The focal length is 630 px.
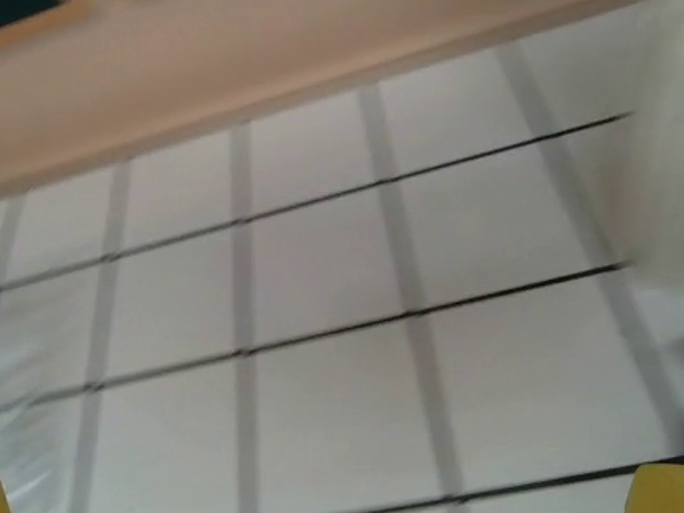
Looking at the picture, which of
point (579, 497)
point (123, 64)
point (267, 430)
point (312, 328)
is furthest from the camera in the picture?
point (123, 64)

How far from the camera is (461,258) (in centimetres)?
35.8

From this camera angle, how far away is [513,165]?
15.22 inches

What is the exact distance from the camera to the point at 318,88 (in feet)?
1.567

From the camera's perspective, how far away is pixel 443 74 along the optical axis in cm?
45.0

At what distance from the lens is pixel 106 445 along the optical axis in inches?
13.70

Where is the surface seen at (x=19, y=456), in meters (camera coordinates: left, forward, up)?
(0.190, 0.357, -0.118)

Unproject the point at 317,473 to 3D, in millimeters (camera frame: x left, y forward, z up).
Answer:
(12, 308, -107)

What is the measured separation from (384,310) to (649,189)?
14.5 cm

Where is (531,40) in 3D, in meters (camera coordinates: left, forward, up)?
(-0.130, 0.446, 0.149)

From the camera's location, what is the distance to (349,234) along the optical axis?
0.389m

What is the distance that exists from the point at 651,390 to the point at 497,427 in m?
0.070

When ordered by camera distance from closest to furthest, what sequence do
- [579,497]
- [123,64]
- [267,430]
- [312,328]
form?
[579,497], [267,430], [312,328], [123,64]

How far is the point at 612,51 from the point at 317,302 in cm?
25.2

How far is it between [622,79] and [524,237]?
0.132 m

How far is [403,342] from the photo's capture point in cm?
33.7

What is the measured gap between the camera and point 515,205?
369 mm

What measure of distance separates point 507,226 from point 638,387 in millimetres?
112

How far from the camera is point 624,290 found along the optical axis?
0.323 m

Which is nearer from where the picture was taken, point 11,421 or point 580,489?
point 580,489

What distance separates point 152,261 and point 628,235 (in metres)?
0.287

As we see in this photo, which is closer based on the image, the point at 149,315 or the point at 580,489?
the point at 580,489

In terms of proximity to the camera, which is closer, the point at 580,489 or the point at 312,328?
the point at 580,489
